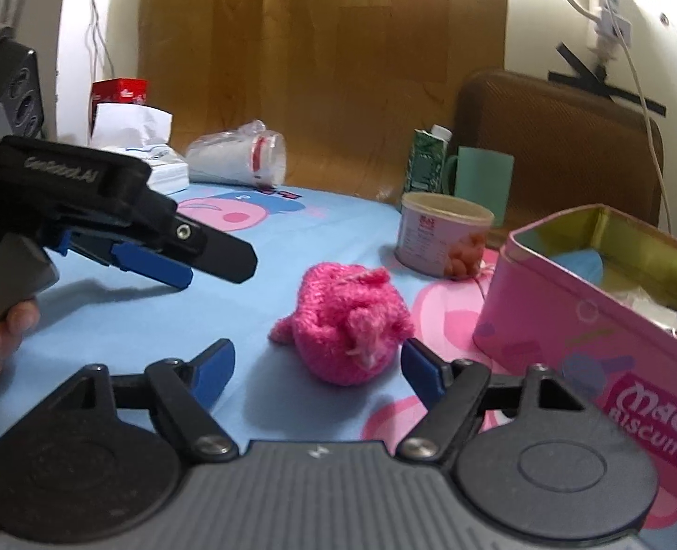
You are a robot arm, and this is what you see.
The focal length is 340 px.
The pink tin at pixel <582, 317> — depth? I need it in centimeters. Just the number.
14.0
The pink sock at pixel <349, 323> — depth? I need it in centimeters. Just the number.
12.5
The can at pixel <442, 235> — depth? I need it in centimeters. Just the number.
27.2
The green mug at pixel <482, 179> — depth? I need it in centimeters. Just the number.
42.0
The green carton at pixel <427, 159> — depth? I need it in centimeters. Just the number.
44.9
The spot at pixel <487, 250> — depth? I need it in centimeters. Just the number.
35.8
